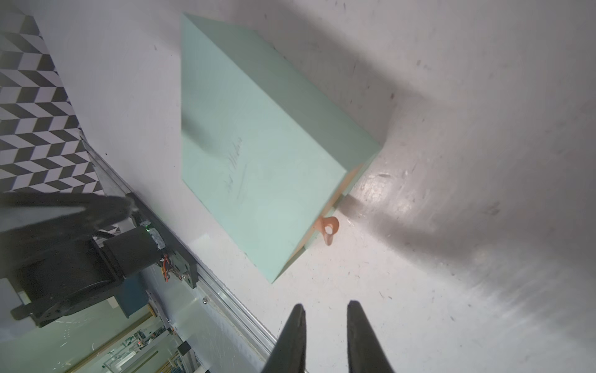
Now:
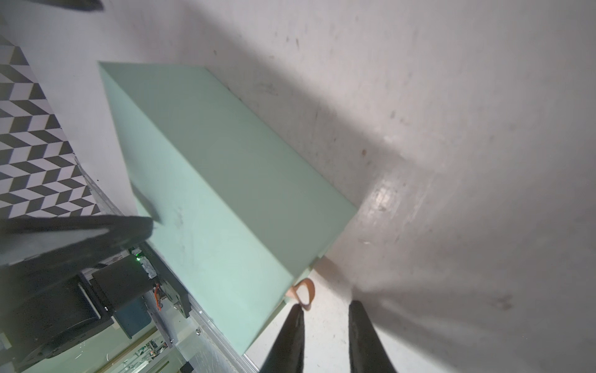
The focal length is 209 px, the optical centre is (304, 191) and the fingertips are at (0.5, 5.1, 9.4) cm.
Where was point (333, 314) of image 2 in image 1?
[350, 251]
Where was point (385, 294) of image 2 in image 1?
[399, 220]
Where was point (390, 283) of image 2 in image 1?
[405, 210]
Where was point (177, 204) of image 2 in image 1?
[237, 135]
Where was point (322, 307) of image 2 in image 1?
[340, 246]
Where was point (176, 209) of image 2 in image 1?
[234, 141]
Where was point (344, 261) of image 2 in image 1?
[366, 197]
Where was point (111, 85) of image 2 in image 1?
[192, 29]
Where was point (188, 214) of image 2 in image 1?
[247, 143]
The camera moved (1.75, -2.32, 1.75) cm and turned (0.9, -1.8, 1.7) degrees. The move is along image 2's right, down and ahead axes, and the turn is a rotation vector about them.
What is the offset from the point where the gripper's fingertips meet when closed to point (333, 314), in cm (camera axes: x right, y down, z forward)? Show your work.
In image 1: (350, 251)
Lens distortion: small
With the camera's turn undone = (350, 251) rotated by (-0.9, 1.8, -1.7) degrees = (359, 254)
Shift in y = 254 - 314 = -60 px
Pixels from centre = 254 - 191 = 63 px
Depth = (focal length * move down - pixels from centre * move ahead) / shift = (209 * (-2.32) - 63 * 1.75) / (-60) = (-484.88 - 110.25) / (-60) = -595.13 / (-60) = 9.9 cm
Right of the camera ~ 1.4 cm
Down from the camera ~ 5.4 cm
From the fingertips = (right, down, depth) - fingertips = (1.4, 5.4, 9.9) - (0.5, 5.1, 9.4) = (0.9, 0.3, 0.5) cm
Is that point where the fingertips would close? yes
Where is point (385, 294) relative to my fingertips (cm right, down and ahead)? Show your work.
In image 1: (399, 220)
Lens distortion: small
With the camera's turn undone = (399, 220) rotated by (-0.9, 1.8, -1.7) degrees = (408, 221)
Shift in y = 221 - 294 = -73 px
Pixels from centre = 221 - 191 = 30 px
Depth = (focal length * move down - pixels from centre * move ahead) / shift = (209 * (-2.32) - 30 * 1.75) / (-73) = (-484.88 - 52.5) / (-73) = -537.38 / (-73) = 7.4 cm
Right of the camera ~ 2.8 cm
Down from the camera ~ 3.4 cm
From the fingertips = (right, down, depth) - fingertips = (2.8, 3.4, 7.4) - (0.5, 5.1, 9.4) = (2.3, -1.7, -2.0) cm
Is that point where the fingertips would close? no
